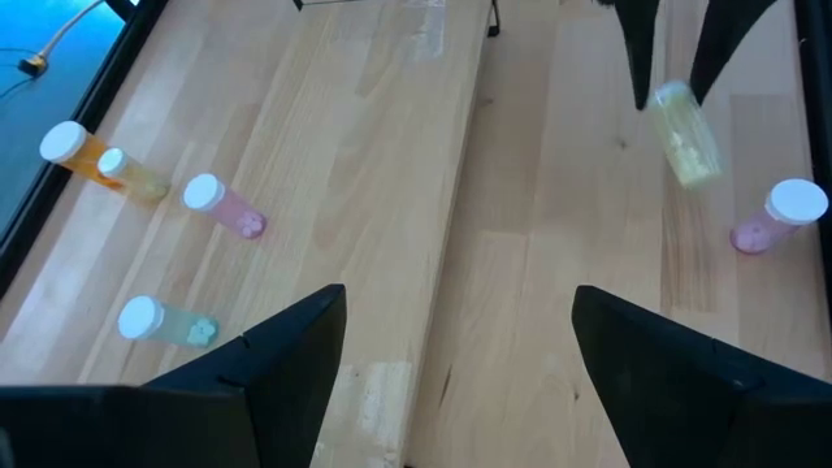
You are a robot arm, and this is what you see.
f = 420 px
To line up with the pink bottle seen at (209, 196), should the gripper head left or head right?
Left.

To line up with the small white-capped bottle seen at (151, 320), should the gripper slide right or left?
Left.

To get the pink bottle seen at (209, 196) to the small white-capped bottle seen at (151, 320), which way does it have to go in the frame: down or up?
Down.

